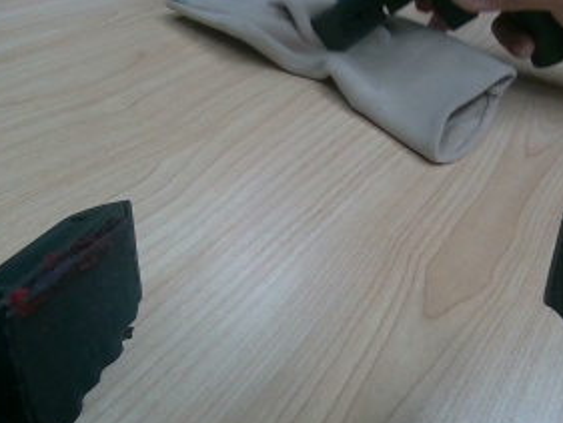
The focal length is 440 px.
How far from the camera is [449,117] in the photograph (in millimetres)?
225

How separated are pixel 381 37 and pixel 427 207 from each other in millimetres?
119

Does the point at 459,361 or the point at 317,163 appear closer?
the point at 459,361

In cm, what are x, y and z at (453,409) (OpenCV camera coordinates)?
(5.2, 6.0, 12.9)

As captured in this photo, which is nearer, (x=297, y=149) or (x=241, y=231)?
(x=241, y=231)

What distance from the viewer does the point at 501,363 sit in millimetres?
141

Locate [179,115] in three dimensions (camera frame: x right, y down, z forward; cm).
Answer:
(-5.3, -5.0, 23.0)

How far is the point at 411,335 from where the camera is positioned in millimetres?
146

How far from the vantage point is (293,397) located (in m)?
0.129

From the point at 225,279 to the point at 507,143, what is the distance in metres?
0.175

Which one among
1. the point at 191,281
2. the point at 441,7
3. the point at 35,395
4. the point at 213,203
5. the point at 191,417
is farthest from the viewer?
the point at 441,7

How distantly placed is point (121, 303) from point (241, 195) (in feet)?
0.365

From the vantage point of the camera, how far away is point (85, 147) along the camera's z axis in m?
0.206

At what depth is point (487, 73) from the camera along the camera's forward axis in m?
0.227

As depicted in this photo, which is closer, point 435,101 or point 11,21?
point 435,101

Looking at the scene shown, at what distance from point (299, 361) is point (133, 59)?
215 mm

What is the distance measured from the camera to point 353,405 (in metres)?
0.129

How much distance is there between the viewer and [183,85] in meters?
0.252

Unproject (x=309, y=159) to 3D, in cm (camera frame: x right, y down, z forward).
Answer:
(1.4, -2.5, 21.1)

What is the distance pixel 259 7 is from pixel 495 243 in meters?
0.224

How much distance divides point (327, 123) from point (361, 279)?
0.103 metres

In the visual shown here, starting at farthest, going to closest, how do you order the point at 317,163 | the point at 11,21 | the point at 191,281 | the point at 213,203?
the point at 11,21, the point at 317,163, the point at 213,203, the point at 191,281

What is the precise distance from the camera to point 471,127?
0.753 ft
